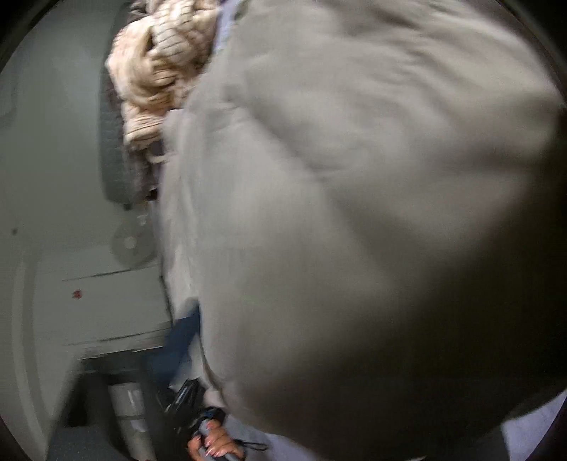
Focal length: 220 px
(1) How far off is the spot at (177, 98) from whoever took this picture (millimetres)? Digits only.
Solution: 347
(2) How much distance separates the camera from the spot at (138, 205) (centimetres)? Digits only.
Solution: 185.5
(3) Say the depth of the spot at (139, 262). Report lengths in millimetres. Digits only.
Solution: 1990
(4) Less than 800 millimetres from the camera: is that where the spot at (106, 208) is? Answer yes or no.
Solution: no
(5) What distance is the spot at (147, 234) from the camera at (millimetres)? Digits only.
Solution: 1956
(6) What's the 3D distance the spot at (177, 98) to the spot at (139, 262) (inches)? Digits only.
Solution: 84.0
